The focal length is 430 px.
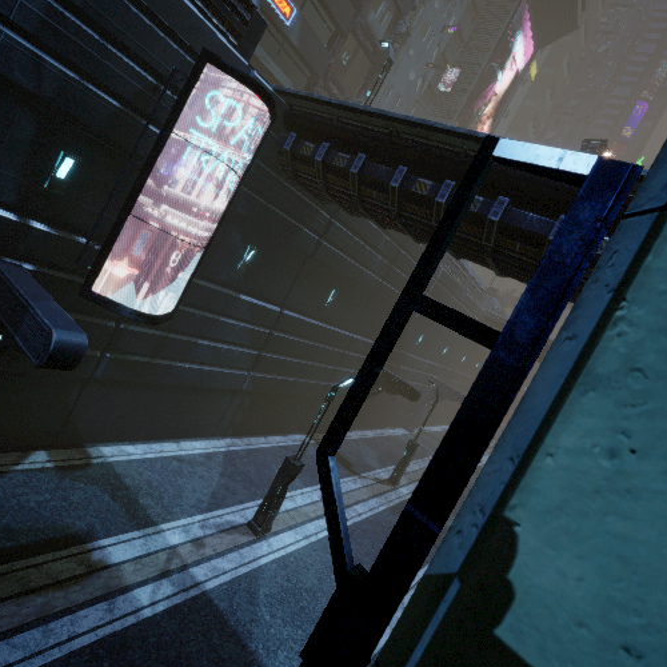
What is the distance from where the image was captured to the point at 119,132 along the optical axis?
969 centimetres

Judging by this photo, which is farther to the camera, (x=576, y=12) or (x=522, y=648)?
(x=576, y=12)

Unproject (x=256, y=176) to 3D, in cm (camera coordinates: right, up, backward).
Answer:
(-235, 486, -1299)

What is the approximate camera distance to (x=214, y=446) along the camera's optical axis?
676 inches

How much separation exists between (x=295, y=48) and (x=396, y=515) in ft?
80.4

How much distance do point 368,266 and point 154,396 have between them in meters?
10.8

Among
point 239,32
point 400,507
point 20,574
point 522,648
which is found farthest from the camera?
point 400,507

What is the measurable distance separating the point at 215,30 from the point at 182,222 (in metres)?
4.91

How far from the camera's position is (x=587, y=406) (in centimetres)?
137

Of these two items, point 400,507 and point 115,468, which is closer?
point 115,468

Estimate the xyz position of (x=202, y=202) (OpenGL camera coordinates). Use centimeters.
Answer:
(-379, 383, -1230)

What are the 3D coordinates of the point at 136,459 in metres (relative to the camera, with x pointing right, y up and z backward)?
(-6.18, -3.93, -13.97)

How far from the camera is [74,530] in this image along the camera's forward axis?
1037 centimetres

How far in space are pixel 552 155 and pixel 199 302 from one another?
42.5 feet

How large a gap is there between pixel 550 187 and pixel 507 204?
88 centimetres

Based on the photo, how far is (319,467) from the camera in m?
2.22

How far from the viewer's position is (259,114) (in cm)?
1208

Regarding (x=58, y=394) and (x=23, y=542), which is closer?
(x=23, y=542)

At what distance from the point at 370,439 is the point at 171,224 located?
20055 millimetres

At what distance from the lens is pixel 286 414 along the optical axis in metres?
21.1

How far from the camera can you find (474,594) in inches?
57.4

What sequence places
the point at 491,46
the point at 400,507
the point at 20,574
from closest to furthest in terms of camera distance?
the point at 20,574 < the point at 400,507 < the point at 491,46

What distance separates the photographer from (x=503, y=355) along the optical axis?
1.81 m
